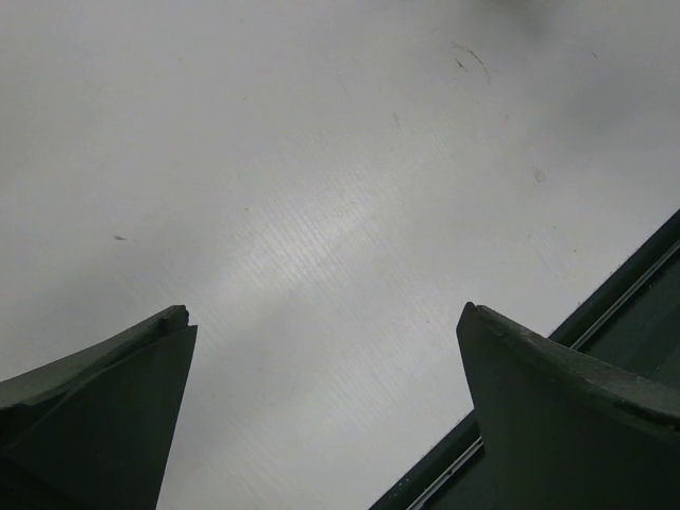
Estimate the camera's range to the surface at (485, 253). In metres, please. Answer in JSON.
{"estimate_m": 0.385}
What's the depth to the surface at (85, 340) (metres)? Answer in JSON.
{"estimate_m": 0.305}
distance camera the surface at (446, 282)
In metres, please. Answer in JSON.
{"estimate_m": 0.375}
Work out how far the surface at (344, 88) is from the camera's viewpoint. In metres, please. Answer in JSON.
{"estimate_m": 0.361}
The surface at (529, 276) and the surface at (607, 421): which of them is farther from the lens? Answer in JSON.
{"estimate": "surface at (529, 276)"}
